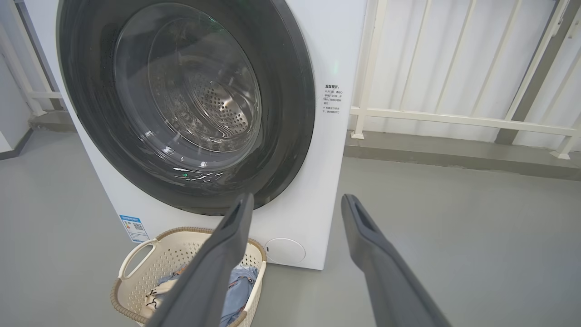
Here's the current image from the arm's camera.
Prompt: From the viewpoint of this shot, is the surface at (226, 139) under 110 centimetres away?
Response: yes

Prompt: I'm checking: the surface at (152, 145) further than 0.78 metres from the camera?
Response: no

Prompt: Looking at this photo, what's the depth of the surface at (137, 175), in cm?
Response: Close to 47.8 centimetres.

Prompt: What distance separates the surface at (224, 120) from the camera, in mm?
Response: I'd estimate 480 millimetres.

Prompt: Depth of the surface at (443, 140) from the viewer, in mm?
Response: Roughly 1273 millimetres.

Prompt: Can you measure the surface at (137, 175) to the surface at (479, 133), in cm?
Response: About 162.6 centimetres.

